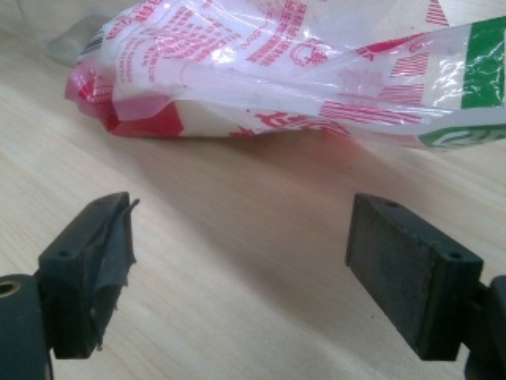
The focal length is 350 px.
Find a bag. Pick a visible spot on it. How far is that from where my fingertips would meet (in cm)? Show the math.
Where the fingertips would meet: pixel (235, 210), depth: about 11.2 cm
Bag: pixel (285, 72), depth: about 14.1 cm
Forward = object depth - fingertip depth = 14.1 - 11.2 = 2.9 cm
Right of the fingertips: about 2.3 cm
Down from the fingertips: about -5.5 cm
Distance = sqrt(forward^2 + right^2 + down^2) = sqrt(2.9^2 + 2.3^2 + (-5.5)^2) = 6.6 cm
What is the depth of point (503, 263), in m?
0.143
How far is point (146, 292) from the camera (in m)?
0.143
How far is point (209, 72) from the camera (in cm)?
12.5
